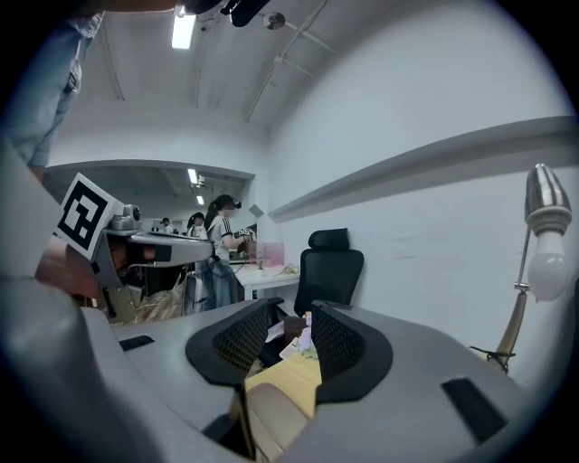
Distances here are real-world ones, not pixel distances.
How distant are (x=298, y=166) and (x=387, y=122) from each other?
87.5 cm

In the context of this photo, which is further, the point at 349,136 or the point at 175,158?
the point at 175,158

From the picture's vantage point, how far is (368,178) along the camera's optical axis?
2.572ft

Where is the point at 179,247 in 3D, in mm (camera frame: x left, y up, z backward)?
(132, -16, -136)

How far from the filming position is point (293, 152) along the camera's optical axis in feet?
4.462

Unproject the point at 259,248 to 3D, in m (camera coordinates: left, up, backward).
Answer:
(0.399, -0.186, -1.690)

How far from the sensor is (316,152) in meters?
1.044

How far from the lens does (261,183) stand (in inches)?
77.08

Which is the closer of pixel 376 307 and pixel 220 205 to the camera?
pixel 376 307

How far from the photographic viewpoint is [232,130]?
70.84 inches

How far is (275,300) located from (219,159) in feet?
6.369

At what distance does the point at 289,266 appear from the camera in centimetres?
122.5

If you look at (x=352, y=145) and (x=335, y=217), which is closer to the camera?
(x=352, y=145)

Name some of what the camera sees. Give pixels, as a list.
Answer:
- case (269, 417)

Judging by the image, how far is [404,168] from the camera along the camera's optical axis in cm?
59.3

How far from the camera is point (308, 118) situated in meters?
1.157

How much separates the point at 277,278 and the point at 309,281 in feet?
0.846

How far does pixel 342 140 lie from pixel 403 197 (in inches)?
21.81
